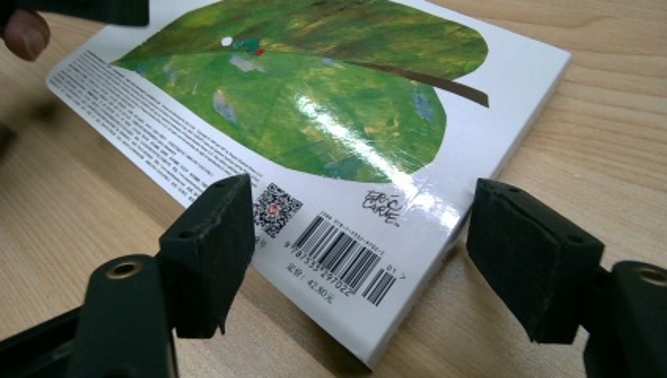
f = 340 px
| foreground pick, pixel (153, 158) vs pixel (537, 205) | pixel (537, 205) |
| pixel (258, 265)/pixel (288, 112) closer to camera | pixel (258, 265) |
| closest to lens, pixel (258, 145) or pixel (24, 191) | pixel (258, 145) |
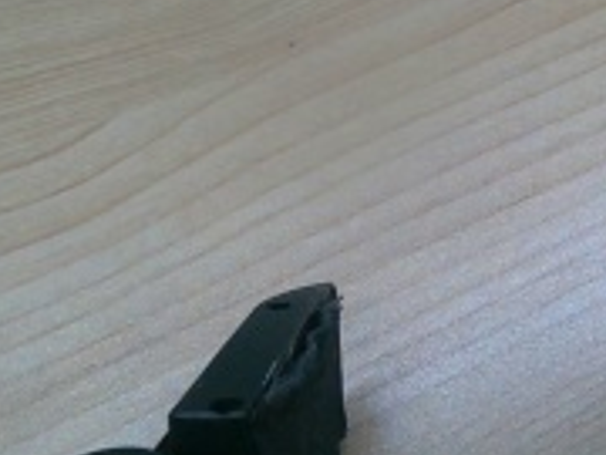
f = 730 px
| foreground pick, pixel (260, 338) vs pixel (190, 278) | pixel (260, 338) |
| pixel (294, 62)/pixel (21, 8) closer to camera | pixel (294, 62) |
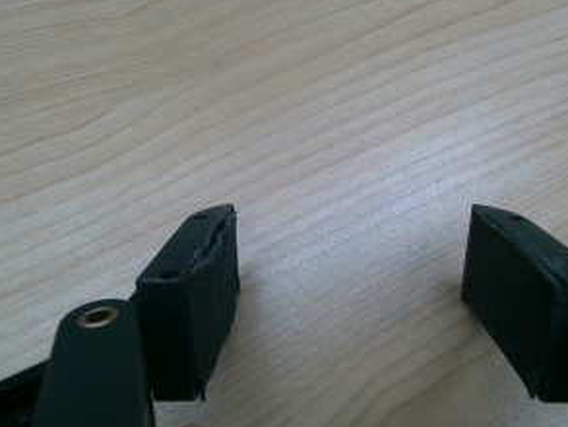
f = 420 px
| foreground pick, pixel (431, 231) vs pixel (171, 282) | pixel (171, 282) |
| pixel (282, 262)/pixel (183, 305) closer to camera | pixel (183, 305) |
